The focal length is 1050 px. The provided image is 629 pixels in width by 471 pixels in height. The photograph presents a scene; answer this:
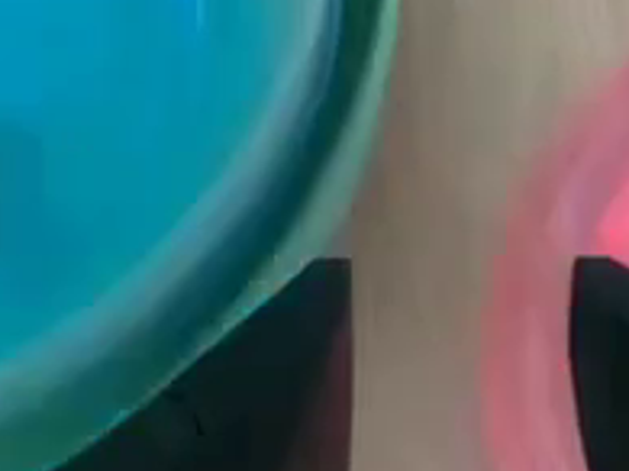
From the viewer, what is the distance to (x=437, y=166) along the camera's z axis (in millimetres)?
240

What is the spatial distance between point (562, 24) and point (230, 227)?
9.9cm

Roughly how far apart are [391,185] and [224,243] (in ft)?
0.19

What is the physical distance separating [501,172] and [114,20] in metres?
0.10

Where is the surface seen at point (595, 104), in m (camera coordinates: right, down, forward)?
(0.064, -0.030, 0.233)

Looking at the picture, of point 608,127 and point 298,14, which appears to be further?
point 608,127

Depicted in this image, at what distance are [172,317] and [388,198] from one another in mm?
65

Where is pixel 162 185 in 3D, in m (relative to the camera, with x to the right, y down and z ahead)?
(-0.031, -0.011, 0.220)

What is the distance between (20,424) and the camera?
199mm

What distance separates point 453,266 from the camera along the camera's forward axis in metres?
0.23

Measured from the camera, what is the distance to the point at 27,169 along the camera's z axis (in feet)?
0.81

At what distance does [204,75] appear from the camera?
0.23 m

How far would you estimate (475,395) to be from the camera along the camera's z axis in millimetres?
219

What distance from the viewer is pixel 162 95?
0.778ft

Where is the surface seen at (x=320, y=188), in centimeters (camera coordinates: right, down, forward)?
(0.1, -0.9, 20.2)

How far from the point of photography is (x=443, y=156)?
0.788ft

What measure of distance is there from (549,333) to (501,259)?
0.064ft

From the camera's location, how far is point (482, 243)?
230 mm

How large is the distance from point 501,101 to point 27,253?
0.368 feet
